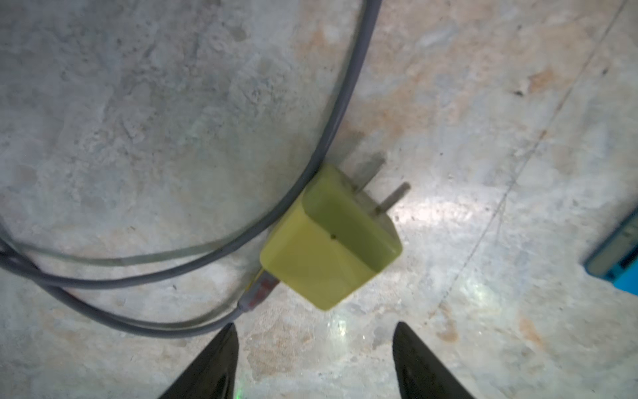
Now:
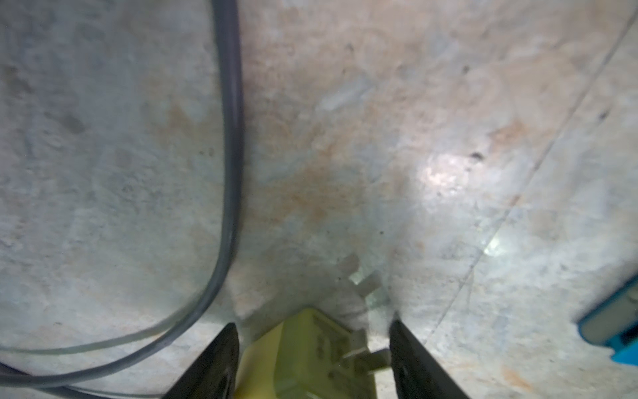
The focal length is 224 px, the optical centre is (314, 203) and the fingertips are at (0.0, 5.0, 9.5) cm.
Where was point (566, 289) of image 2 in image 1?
[575, 225]
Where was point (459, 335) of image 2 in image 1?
[486, 270]
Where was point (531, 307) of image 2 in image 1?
[548, 242]
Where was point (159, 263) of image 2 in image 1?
[253, 167]
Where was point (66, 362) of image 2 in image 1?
[117, 276]
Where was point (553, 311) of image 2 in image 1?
[565, 249]
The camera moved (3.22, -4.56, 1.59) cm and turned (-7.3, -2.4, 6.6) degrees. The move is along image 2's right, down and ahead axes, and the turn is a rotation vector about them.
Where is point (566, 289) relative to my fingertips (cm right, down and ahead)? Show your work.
Same point in image 1: (575, 225)
Lens distortion: small
Corrected for the turn = (575, 225) rotated by (7.3, 2.4, -6.6) degrees = (599, 164)
Disparity in y = 164 - 289 = -125 px
Pixels from centre = 164 - 203 = -39 px
Depth = (focal length × move down - pixels from centre × move ahead) / disparity = (224 × (-4.56) - (-39) × 1.59) / (-125) = (-1021.44 - (-62.01)) / (-125) = -959.43 / (-125) = 7.7 cm
Right of the camera ≈ 8.7 cm
Down from the camera ≈ 2.7 cm
From the fingertips = (right, down, depth) - fingertips = (8.7, 2.7, 7.7) - (0.0, 5.0, 9.5) = (8.7, -2.3, -1.8) cm
Between the fingers? no
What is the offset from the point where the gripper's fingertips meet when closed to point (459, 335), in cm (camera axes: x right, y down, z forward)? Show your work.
Same point in image 1: (486, 270)
Lens distortion: small
Corrected for the turn = (486, 270) rotated by (7.3, 2.4, -6.6) degrees = (502, 221)
Disparity in y = 221 - 335 = -114 px
Pixels from centre = 221 - 203 = 18 px
Depth = (focal length × move down - pixels from centre × move ahead) / disparity = (224 × (-4.56) - 18 × 1.59) / (-114) = (-1021.44 - 28.62) / (-114) = -1050.06 / (-114) = 9.2 cm
Right of the camera ≈ 6.0 cm
Down from the camera ≈ 5.1 cm
From the fingertips = (right, down, depth) - fingertips = (6.0, 5.1, 9.2) - (0.0, 5.0, 9.5) = (6.0, 0.1, -0.3) cm
Between the fingers? no
